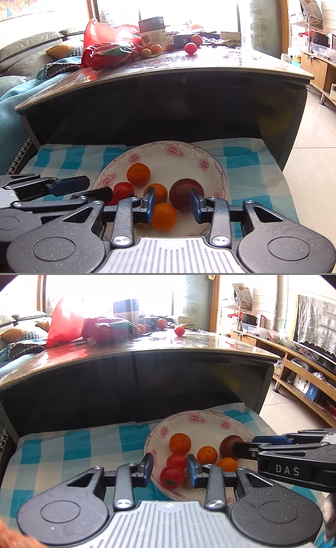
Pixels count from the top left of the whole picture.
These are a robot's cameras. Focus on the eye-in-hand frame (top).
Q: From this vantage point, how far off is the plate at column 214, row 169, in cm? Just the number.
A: 21.4
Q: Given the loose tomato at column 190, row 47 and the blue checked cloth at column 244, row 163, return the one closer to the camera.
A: blue checked cloth
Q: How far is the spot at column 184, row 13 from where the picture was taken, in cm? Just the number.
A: 200.6
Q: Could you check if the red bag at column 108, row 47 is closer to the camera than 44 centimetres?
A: yes
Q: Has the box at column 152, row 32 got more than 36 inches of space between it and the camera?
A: no
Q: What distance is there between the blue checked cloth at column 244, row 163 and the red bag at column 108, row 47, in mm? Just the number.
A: 350
